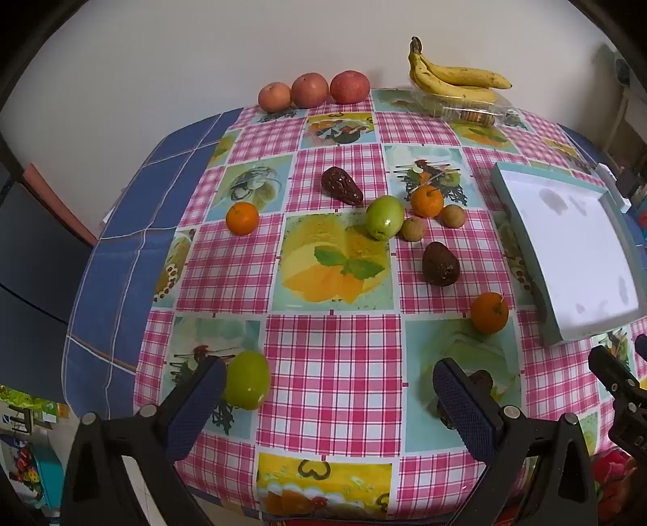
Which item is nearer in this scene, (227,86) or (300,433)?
(300,433)

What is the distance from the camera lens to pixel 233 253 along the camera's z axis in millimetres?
271

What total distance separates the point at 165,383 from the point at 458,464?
0.295 m

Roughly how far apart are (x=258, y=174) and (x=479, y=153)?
32.9cm

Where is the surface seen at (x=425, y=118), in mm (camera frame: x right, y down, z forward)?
(172, -292, 340)

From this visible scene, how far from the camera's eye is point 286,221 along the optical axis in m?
0.277

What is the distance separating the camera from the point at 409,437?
0.164 metres

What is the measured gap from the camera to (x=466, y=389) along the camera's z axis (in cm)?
7.1

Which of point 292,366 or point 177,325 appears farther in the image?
point 177,325

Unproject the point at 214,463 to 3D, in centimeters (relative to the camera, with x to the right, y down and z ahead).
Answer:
(-10.6, 16.9, 17.2)

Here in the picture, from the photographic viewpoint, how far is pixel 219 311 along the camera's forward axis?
0.240 m

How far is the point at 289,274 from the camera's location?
0.809 feet

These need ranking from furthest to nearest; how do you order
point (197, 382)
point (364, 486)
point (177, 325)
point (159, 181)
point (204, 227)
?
point (159, 181) → point (204, 227) → point (177, 325) → point (364, 486) → point (197, 382)

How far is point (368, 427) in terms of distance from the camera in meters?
0.174

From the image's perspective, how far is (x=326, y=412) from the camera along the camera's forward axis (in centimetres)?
18.5

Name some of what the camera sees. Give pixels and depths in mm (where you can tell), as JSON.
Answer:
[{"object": "checked tablecloth", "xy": [332, 356], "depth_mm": 206}, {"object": "dark fruit", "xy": [481, 380]}]

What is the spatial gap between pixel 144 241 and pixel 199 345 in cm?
22.5

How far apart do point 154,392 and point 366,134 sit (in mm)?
445
